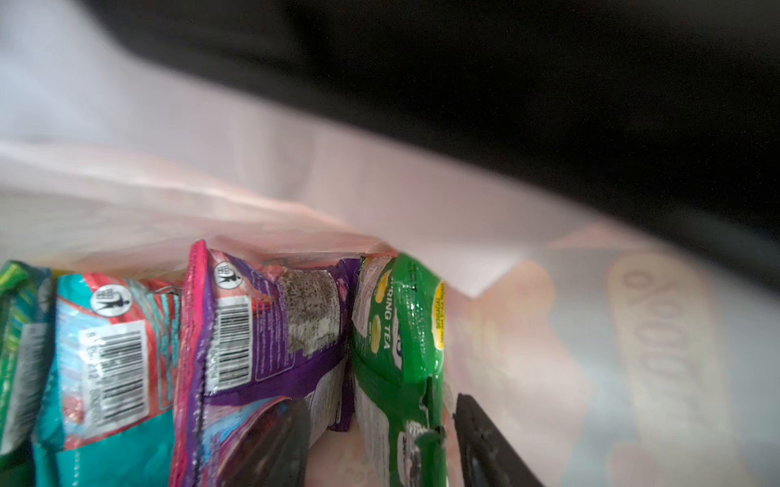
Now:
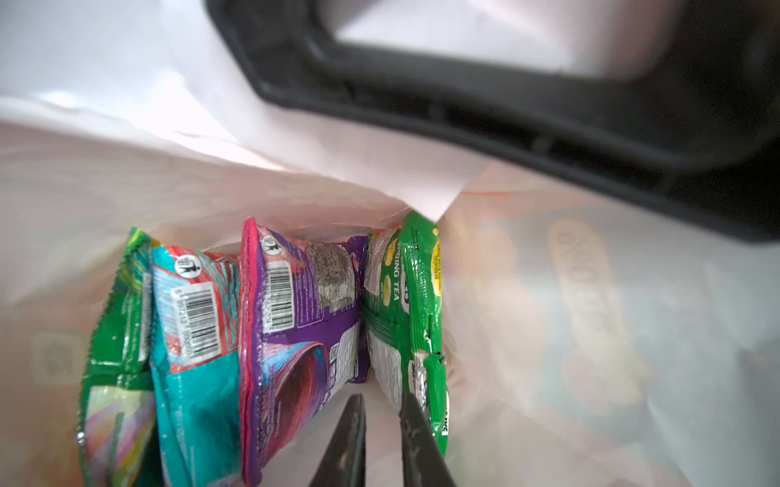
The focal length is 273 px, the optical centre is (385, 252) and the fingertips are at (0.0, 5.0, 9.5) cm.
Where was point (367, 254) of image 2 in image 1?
[357, 280]
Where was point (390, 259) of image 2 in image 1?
[381, 295]
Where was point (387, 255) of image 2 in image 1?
[378, 289]
